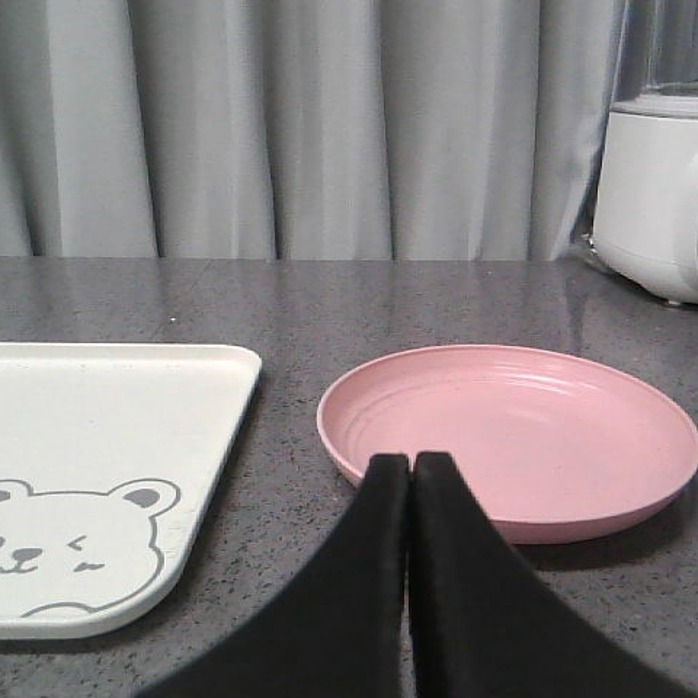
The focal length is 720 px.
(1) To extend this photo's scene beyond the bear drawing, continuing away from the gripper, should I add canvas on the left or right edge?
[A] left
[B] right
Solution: A
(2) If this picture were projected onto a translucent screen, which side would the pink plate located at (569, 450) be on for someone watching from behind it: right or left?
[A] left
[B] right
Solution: A
